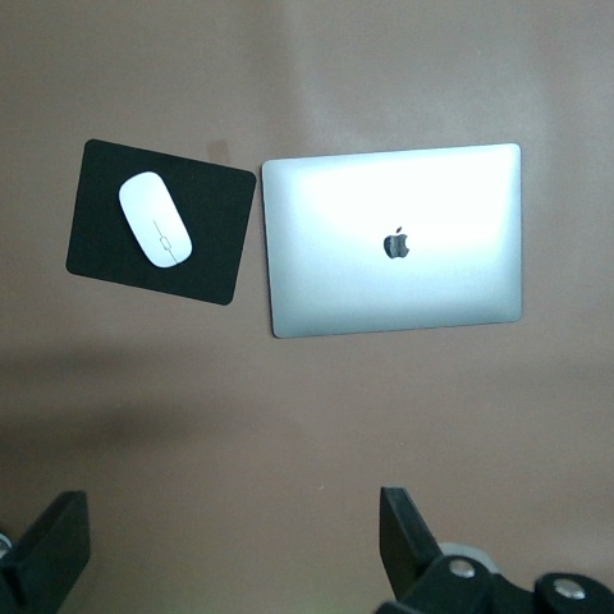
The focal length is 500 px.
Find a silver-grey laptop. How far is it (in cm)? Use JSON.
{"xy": [398, 239], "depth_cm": 58.5}
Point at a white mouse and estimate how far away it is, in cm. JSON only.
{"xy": [145, 198], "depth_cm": 56.8}
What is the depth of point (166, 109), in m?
0.573
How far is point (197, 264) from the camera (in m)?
0.595
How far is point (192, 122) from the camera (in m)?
0.575
